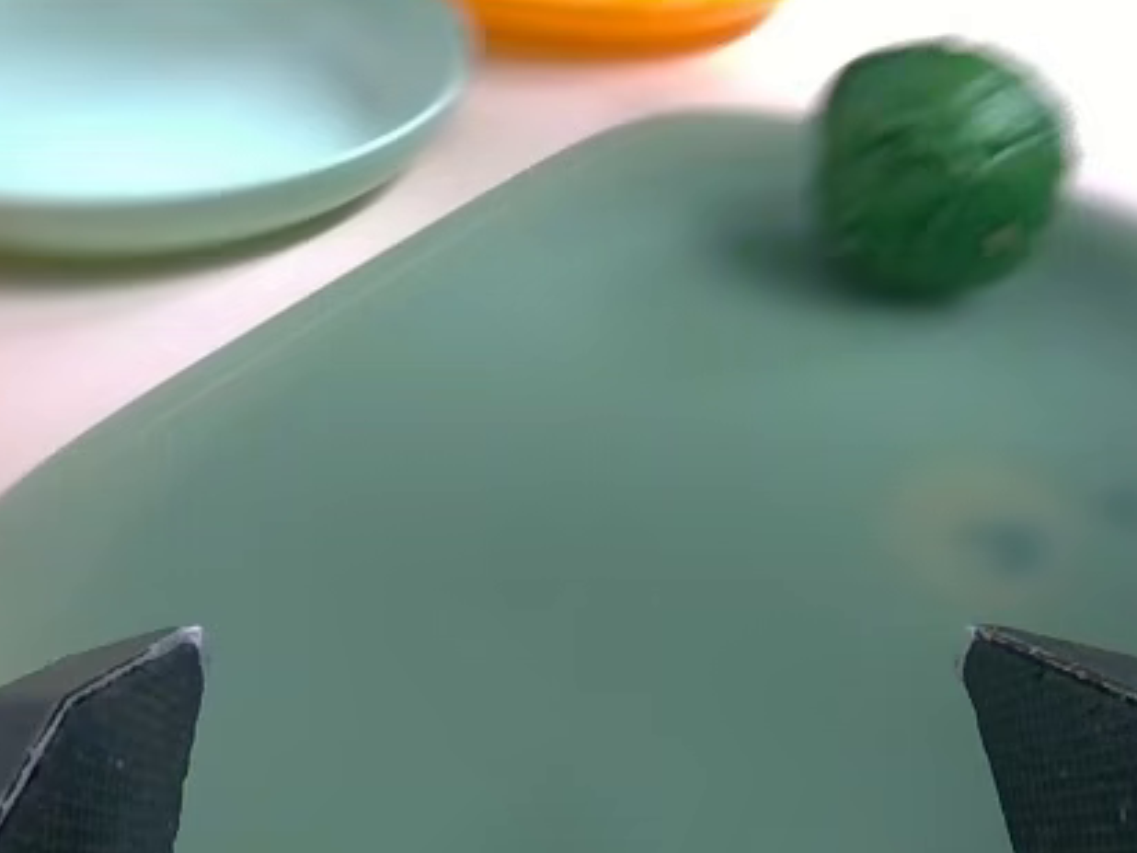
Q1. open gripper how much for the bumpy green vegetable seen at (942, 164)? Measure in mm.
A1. 56

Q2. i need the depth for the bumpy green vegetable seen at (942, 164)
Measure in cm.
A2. 23.3

